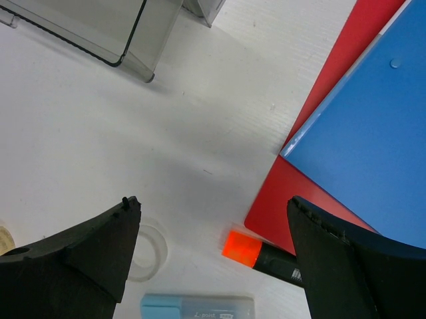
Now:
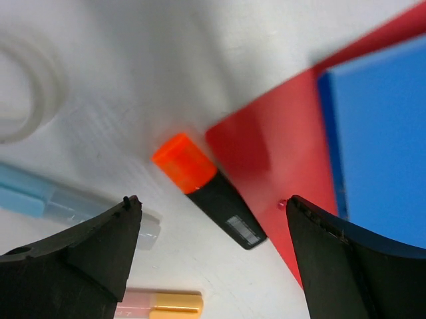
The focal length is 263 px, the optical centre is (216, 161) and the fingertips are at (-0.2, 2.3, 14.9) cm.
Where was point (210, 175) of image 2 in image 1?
[259, 247]
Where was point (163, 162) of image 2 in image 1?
[227, 252]
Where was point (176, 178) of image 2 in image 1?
[240, 258]
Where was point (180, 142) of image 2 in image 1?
[230, 235]
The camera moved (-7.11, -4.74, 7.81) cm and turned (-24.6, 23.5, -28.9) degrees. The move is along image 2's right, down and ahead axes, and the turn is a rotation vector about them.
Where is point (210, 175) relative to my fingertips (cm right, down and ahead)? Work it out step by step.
Same point in image 1: (259, 247)
Lens distortion: small
With the camera's turn undone = (259, 247) rotated by (24.6, -23.5, 28.9) degrees = (134, 118)
Disparity in x = 134 - 210 = -76 px
Pixels from centre = 134 - 216 = -82 px
Depth = (focal length · move right - pixels from centre · move ahead) / disparity = (263 · (-7.11) - (-82) · 7.81) / (-76) = (-1869.93 - (-640.42)) / (-76) = -1229.51 / (-76) = 16.2 cm
Right of the camera = (x - centre x) · depth / focal length = (210 - 216) · 16.2 / 263 = -0.4 cm
Down from the camera = (y - centre y) · depth / focal length = (175 - 161) · 16.2 / 263 = 0.9 cm
Offset = (right, down, depth) - fingertips = (-0.4, 0.9, 16.2) - (-0.2, 2.3, 14.9) = (-0.2, -1.4, 1.3) cm
Would the fingertips close on that exact spot? no
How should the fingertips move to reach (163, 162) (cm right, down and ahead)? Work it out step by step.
Same point in image 1: (227, 252)
Lens distortion: small
With the camera's turn undone = (227, 252) rotated by (24.6, -23.5, 28.9) degrees = (100, 107)
Disparity in x = 100 - 163 = -63 px
Pixels from centre = 100 - 216 = -116 px
Depth = (focal length · move right - pixels from centre · move ahead) / disparity = (263 · (-7.11) - (-116) · 7.81) / (-63) = (-1869.93 - (-905.96)) / (-63) = -963.97 / (-63) = 15.3 cm
Right of the camera = (x - centre x) · depth / focal length = (163 - 216) · 15.3 / 263 = -3.1 cm
Down from the camera = (y - centre y) · depth / focal length = (162 - 161) · 15.3 / 263 = 0.1 cm
Offset = (right, down, depth) - fingertips = (-3.1, 0.1, 15.3) - (-0.2, 2.3, 14.9) = (-2.9, -2.2, 0.4) cm
Would the fingertips close on that exact spot? no
